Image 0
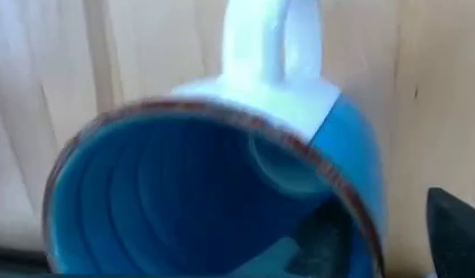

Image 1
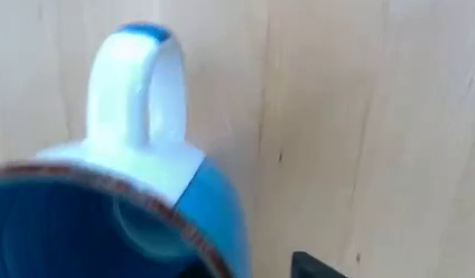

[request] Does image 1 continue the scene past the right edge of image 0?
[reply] yes
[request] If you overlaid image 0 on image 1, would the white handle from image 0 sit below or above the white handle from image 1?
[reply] above
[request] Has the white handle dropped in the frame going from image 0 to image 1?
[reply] yes
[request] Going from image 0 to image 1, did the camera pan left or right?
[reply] right
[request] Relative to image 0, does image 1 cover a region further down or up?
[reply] up
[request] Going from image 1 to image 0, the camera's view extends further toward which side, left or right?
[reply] left
